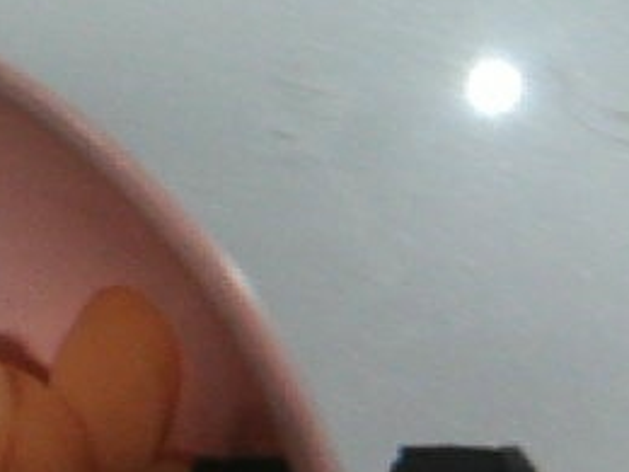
[request] Is pixel column 71, row 371 set back farther from the camera than pixel column 429, row 85?
[reply] No.
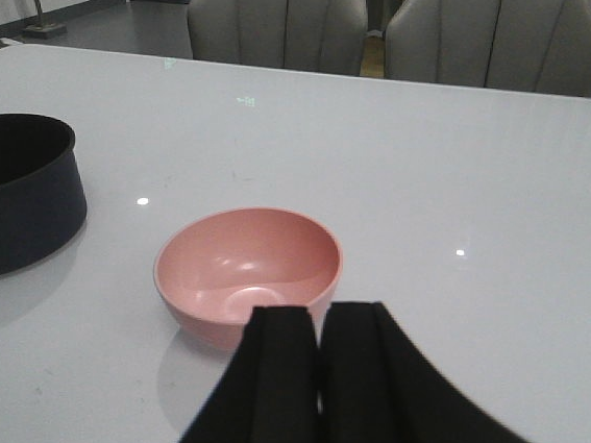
[request] Is pixel column 443, row 174 set back farther from the camera than pixel column 267, row 276?
[reply] Yes.
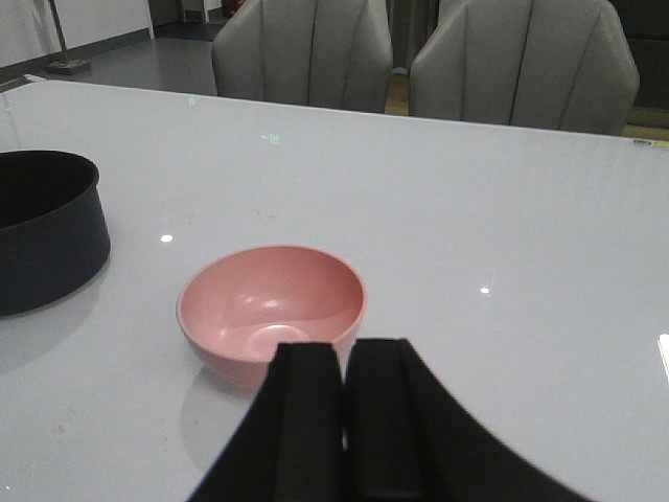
[request] Is pixel column 73, row 209 set back farther from the camera than pixel column 127, row 255?
[reply] No.
